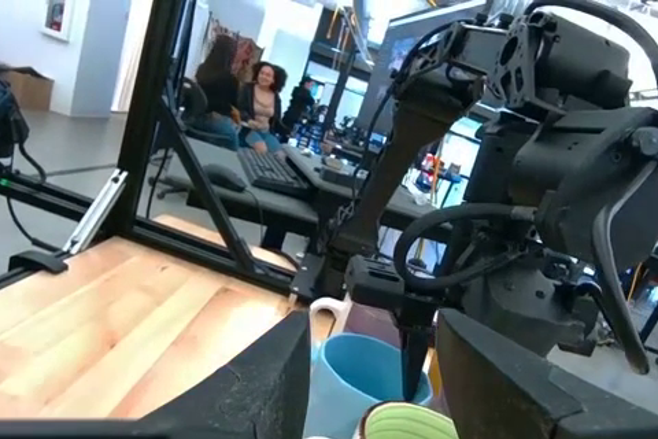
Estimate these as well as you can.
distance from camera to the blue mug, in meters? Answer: Along the camera's viewing axis, the blue mug is 0.372 m out.
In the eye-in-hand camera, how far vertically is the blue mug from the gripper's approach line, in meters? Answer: From the hand camera's perspective, the blue mug is offset from the gripper centerline by 0.166 m down.
